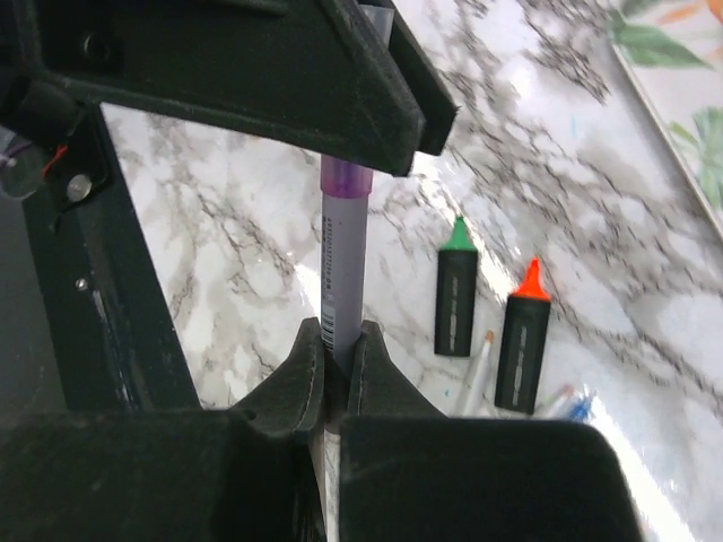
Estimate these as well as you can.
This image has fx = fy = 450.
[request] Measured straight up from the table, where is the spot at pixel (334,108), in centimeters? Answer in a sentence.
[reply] Measured up from the table, the spot at pixel (334,108) is at 25cm.
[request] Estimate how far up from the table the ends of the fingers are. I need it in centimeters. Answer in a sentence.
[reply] The fingertips are 17cm off the table.
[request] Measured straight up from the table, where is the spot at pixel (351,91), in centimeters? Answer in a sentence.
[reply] Measured up from the table, the spot at pixel (351,91) is at 25cm.
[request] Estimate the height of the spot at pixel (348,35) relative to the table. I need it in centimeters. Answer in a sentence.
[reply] Relative to the table, the height of the spot at pixel (348,35) is 25cm.
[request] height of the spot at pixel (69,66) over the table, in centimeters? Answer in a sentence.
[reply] The spot at pixel (69,66) is 26cm above the table.
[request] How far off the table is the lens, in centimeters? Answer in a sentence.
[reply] The lens's height over the table is 31cm.
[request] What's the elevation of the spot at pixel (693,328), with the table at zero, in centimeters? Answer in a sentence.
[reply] Relative to the table, the height of the spot at pixel (693,328) is 0cm.
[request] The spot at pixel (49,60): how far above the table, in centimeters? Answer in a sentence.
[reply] Measured up from the table, the spot at pixel (49,60) is at 26cm.
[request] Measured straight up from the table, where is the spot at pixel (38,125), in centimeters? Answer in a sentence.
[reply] Measured up from the table, the spot at pixel (38,125) is at 3cm.
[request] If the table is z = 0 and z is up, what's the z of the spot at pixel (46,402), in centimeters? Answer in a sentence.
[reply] The spot at pixel (46,402) is 0cm above the table.
